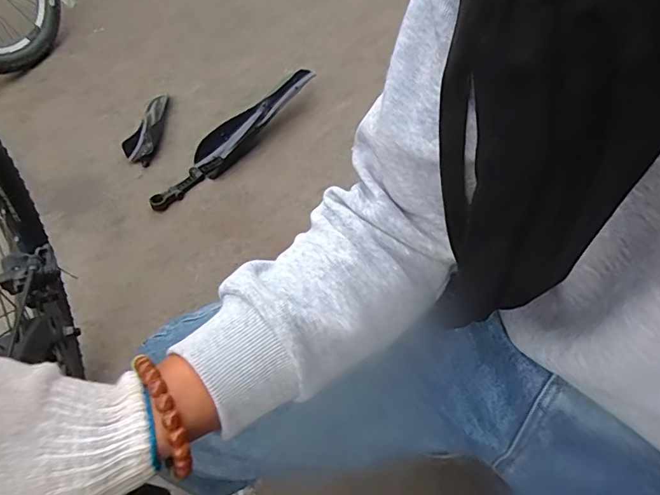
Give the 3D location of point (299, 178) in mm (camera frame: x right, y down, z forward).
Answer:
(-70, -155, 1063)

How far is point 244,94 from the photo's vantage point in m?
1.246

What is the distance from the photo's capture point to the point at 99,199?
102.5 cm

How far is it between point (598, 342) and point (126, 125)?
120.2cm

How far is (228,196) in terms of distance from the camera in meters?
1.015

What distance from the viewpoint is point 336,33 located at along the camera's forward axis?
1.453m

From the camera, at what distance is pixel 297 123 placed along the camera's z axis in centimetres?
114.0

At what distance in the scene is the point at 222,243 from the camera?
3.065 ft

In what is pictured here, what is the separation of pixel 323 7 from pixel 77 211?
1.026 meters

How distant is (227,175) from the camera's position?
41.31 inches

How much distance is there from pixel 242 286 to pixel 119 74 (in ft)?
4.237

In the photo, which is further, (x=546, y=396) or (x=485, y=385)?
(x=485, y=385)

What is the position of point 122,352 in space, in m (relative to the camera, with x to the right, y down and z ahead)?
(-0.355, 0.178, 0.792)

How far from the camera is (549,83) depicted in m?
0.171

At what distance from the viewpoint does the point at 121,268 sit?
884mm

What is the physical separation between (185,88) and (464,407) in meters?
1.144

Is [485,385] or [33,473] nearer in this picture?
[33,473]

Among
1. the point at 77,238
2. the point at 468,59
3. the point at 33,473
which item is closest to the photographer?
the point at 468,59

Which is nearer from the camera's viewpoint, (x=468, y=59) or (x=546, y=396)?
(x=468, y=59)

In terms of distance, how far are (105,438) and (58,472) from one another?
0.90 inches

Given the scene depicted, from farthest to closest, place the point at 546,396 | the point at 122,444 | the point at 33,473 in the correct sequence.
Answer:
the point at 546,396 → the point at 122,444 → the point at 33,473

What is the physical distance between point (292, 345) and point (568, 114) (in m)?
0.187

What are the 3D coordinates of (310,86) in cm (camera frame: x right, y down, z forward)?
(-5.2, -41.0, 120.0)
